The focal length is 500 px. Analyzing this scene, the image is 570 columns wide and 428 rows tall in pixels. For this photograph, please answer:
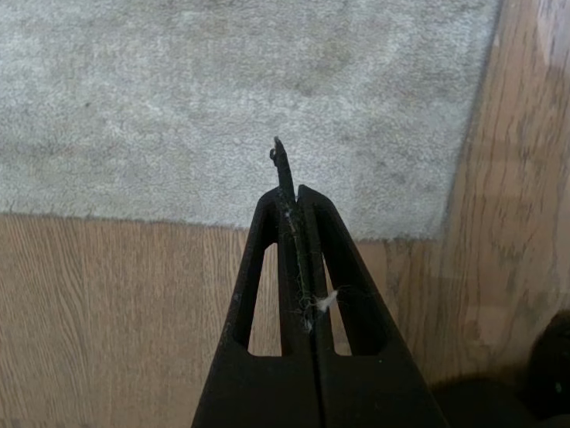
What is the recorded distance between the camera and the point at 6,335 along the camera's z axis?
54.4 cm

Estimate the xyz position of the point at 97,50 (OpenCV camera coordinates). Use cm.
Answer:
(-16.1, -13.8, 41.6)

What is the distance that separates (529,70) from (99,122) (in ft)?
1.252

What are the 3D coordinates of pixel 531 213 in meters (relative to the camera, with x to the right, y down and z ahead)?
(0.240, 0.000, 0.504)

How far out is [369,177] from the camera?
46.5 cm

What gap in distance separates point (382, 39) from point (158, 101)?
7.79 inches

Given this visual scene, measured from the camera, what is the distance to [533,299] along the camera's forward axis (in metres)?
0.543

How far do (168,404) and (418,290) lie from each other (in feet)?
1.057

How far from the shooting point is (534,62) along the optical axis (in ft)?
1.470

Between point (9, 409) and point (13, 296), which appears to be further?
point (9, 409)

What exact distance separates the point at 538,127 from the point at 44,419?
0.642m

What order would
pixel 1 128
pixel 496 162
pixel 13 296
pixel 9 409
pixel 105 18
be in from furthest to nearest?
pixel 9 409 > pixel 13 296 > pixel 496 162 > pixel 1 128 > pixel 105 18

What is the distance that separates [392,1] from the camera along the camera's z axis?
413mm

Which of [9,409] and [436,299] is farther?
[9,409]

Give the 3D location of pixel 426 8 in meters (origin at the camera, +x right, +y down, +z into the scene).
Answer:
(0.113, -0.165, 0.416)

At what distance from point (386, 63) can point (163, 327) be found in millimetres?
353

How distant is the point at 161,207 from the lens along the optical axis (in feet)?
1.554

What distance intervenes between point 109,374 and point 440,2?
0.511 metres

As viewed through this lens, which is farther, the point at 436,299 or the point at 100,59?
the point at 436,299

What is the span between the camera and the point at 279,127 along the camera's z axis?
447mm

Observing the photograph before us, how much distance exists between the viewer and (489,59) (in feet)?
1.457

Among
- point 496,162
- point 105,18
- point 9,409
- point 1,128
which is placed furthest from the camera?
point 9,409

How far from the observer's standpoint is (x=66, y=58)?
417mm
